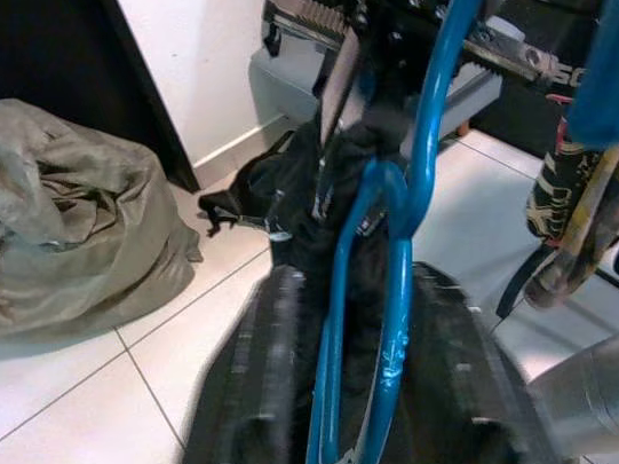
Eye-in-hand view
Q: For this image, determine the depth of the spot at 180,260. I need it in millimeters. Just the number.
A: 1156
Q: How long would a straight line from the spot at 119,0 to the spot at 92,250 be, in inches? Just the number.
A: 22.4
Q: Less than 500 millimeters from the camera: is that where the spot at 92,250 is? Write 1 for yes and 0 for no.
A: 0
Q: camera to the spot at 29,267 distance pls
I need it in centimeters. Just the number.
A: 94.9
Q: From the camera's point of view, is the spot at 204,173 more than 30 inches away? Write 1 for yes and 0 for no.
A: 1
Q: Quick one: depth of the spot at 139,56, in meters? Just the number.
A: 1.130
